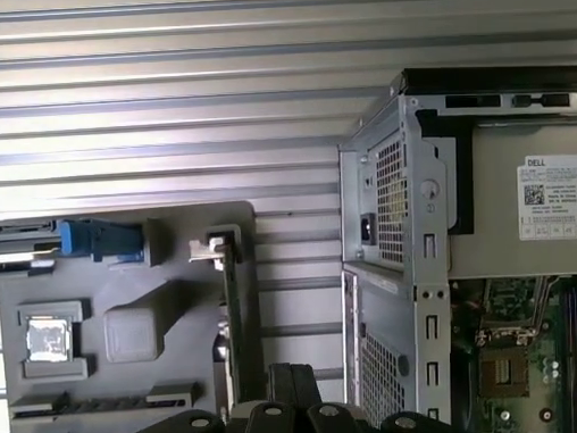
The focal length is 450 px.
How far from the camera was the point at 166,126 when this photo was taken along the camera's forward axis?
1.228ft

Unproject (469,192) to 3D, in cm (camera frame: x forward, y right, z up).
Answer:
(21.7, 8.5, 1.1)

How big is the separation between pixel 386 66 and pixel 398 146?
0.141 m

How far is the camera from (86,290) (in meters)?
0.357

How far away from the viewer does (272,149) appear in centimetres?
38.0

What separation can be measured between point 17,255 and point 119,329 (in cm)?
6.3

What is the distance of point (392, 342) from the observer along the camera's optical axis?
24.4cm

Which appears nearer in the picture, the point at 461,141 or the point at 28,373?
the point at 461,141

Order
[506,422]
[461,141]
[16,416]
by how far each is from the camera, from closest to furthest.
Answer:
[461,141]
[16,416]
[506,422]

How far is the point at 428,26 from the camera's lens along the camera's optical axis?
0.390 meters

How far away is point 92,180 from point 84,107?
0.061m

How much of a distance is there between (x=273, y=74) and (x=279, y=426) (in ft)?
1.065

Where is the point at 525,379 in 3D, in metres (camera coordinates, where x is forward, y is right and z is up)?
(0.377, 0.197, -0.135)

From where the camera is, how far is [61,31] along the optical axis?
371 millimetres

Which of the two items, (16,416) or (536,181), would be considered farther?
(16,416)

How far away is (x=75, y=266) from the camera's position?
0.357 meters

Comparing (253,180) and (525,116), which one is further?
(253,180)

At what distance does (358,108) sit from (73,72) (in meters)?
0.241

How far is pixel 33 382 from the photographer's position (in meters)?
0.343

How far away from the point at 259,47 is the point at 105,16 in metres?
0.132

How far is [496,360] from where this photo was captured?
1.232ft

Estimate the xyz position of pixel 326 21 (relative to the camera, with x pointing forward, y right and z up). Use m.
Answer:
(0.385, 0.031, 0.163)

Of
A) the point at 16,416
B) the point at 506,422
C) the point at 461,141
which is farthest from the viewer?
the point at 506,422
